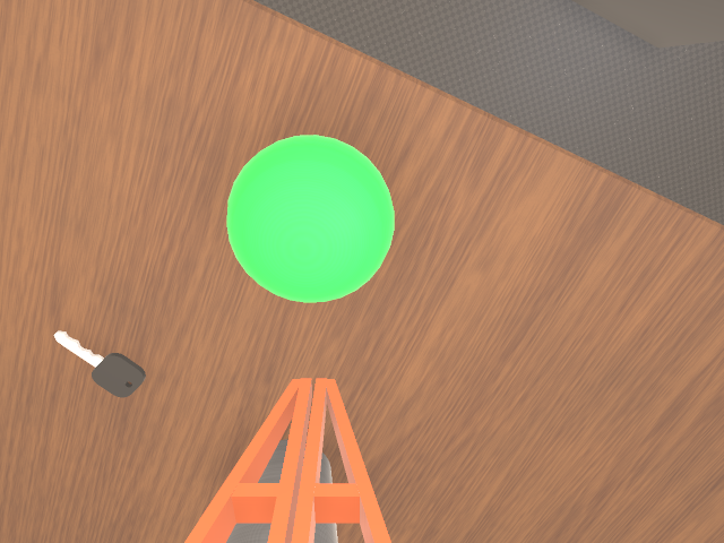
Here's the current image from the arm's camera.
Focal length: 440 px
Query: distance camera the key @ <108, 368>
Answer in mm. Format: JSON
Result: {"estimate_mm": 241}
Query: How far is the ball @ <310, 218> from the key @ <108, 368> (mm)? Format: JSON
Result: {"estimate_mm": 170}
Query: distance from camera to the ball @ <310, 218> (mm)? Format: JSON
Result: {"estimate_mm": 146}
Query: Say how far the point at <600, 137> is from the point at <527, 120>. Answer in mm. Format: JSON
Result: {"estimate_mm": 180}
Query: So how far away from us is the point at <178, 102> in this picture (mm)? Format: JSON
Result: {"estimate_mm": 191}
Query: Q: distance between the point at <290, 162> and the point at <601, 394> (mm)? Format: JSON
Result: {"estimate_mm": 227}
Query: What is the distance between the camera and the point at <421, 510> (mm)? Format: JSON
Result: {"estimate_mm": 294}
Query: From the point at <175, 257>, how far is the point at <421, 510> (mm)? Format: JSON
Result: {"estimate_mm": 226}
